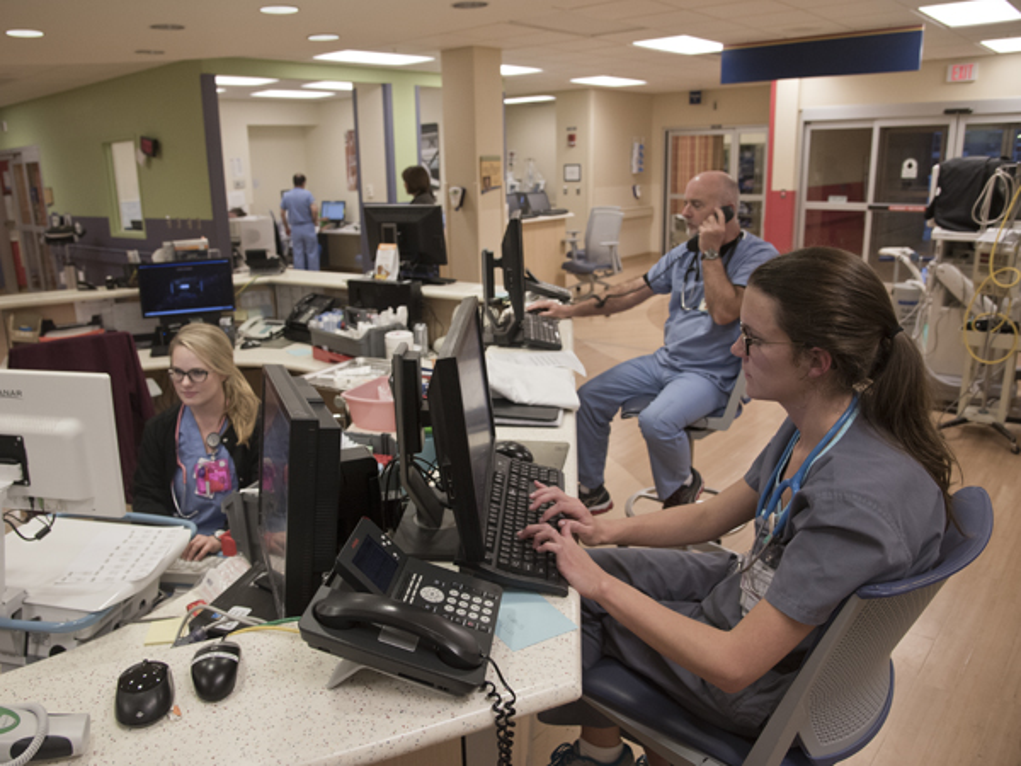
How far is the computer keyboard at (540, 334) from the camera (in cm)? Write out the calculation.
Opposite edges: (519, 333), (560, 334)
True span parallel to the image plane ≈ 17.2 cm
Span in pixels = sqrt((560 - 519)^2 + (334 - 333)^2) = 41 px
Focal length ≈ 750 px
Depth = focal length * true span / span in pixels = 750 * 17.2 / 41 = 314.6 cm
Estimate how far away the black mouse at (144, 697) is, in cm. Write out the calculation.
Opposite edges: (144, 659), (144, 726)
True span parallel to the image plane ≈ 9.5 cm
Span in pixels = 726 - 659 = 67 px
Depth = focal length * true span / span in pixels = 750 * 9.5 / 67 = 106.3 cm
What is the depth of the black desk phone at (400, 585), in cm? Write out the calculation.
Opposite edges: (315, 593), (485, 680)
True span parallel to the image plane ≈ 27.0 cm
Span in pixels = sqrt((485 - 315)^2 + (680 - 593)^2) = 191 px
Depth = focal length * true span / span in pixels = 750 * 27.0 / 191 = 106.0 cm
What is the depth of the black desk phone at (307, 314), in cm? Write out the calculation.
Opposite edges: (322, 294), (290, 340)
True span parallel to the image plane ≈ 30.9 cm
Span in pixels = sqrt((322 - 290)^2 + (340 - 294)^2) = 56 px
Depth = focal length * true span / span in pixels = 750 * 30.9 / 56 = 413.8 cm
